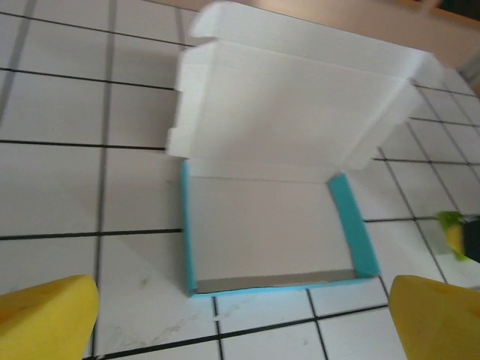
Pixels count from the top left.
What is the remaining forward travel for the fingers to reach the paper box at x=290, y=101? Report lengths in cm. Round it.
21 cm.

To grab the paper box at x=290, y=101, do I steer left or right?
Right.

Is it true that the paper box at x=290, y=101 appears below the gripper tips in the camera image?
No.

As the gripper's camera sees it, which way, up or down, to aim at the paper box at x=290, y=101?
Up.

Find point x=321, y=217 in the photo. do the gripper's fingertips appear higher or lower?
Lower.

